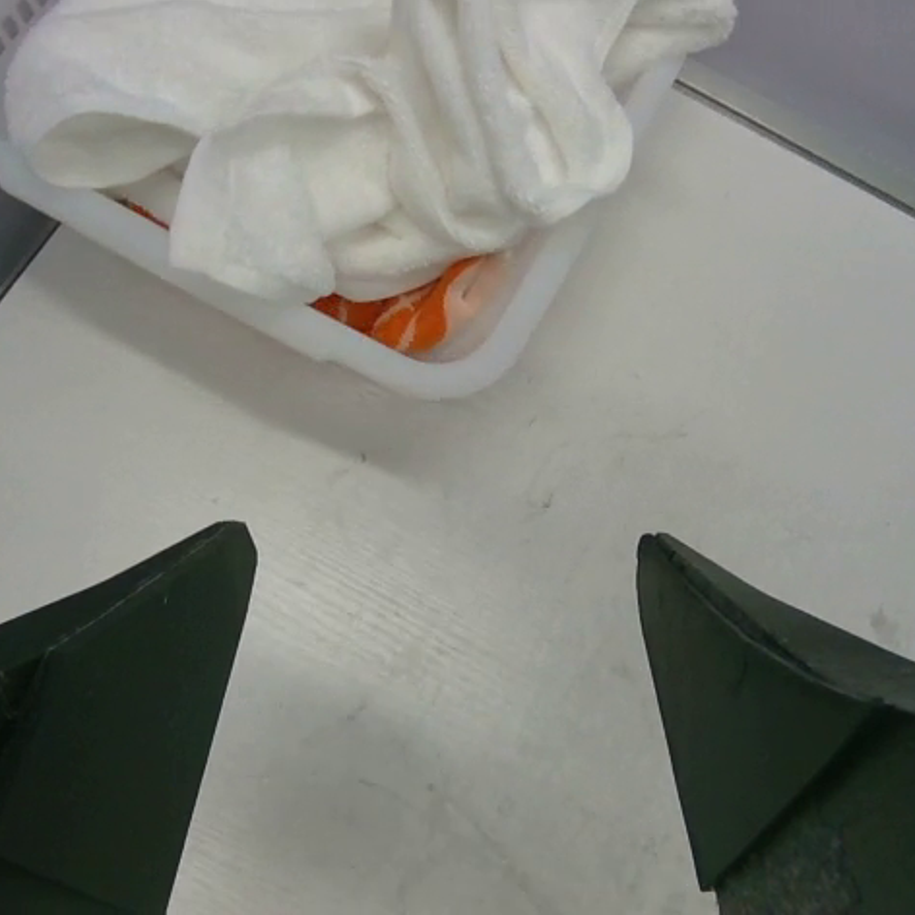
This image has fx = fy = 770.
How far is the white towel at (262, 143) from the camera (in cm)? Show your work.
Actual span ≈ 23.2 cm
Edges: (18, 143), (631, 143)
Span in pixels = 631 − 18 = 613 px
Distance = focal length × actual span / span in pixels = 770 × 23.2 / 613 = 29.1 cm
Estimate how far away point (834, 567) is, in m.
0.41
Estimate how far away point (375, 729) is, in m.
0.35
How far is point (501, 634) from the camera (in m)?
0.37
